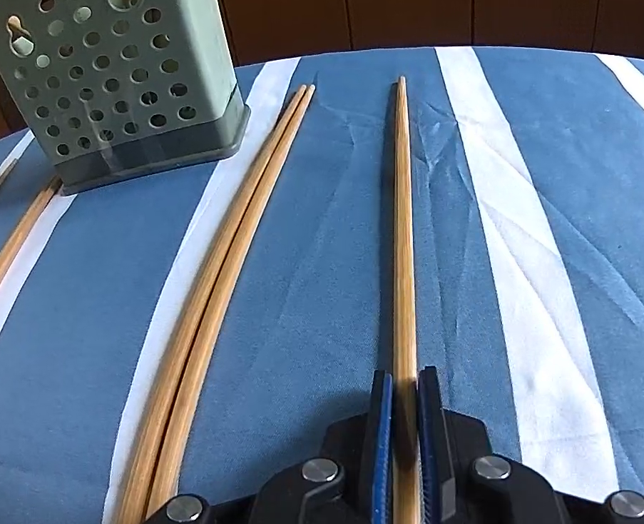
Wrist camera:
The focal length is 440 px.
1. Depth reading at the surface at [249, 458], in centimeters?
The camera depth at the surface at [249, 458] is 12.2 cm.
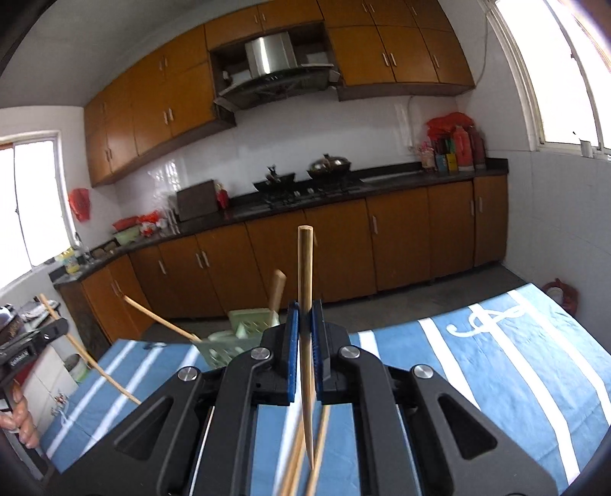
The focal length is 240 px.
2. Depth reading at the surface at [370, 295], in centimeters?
The camera depth at the surface at [370, 295] is 161.9 cm.
